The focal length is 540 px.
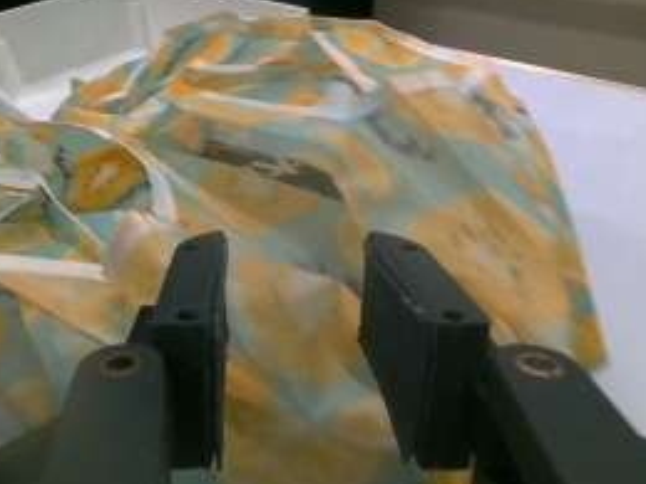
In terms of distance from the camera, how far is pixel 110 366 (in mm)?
66

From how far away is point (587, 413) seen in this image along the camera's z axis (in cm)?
6.4

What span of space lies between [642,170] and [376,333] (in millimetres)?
340

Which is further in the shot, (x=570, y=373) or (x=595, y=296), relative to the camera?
(x=595, y=296)

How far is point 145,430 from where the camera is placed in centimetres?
5.5

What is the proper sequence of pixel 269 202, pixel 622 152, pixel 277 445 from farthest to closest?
1. pixel 622 152
2. pixel 269 202
3. pixel 277 445

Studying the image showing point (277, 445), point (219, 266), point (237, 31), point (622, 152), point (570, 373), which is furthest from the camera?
point (622, 152)

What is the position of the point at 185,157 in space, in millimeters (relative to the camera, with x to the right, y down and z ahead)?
(-53, -32, 203)

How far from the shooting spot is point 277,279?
15.8 cm

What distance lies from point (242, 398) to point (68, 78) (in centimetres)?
54.1

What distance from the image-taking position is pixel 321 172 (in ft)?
0.591

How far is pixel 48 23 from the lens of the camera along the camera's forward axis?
53.7 cm

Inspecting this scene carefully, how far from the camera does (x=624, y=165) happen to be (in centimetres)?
37.7

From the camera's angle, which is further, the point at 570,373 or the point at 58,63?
the point at 58,63

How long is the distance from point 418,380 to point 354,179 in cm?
10.5

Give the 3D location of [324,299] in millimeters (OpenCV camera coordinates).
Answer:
(0, 16, 155)

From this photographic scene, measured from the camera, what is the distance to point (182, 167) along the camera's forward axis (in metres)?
0.202

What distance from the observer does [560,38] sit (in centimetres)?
149.3

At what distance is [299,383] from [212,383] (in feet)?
0.247

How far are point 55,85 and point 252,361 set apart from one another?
20.82 inches

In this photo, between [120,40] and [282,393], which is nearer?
[282,393]

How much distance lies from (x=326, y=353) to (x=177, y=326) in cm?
8.4

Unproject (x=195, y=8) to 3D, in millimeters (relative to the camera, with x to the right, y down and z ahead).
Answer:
(-129, -235, 529)
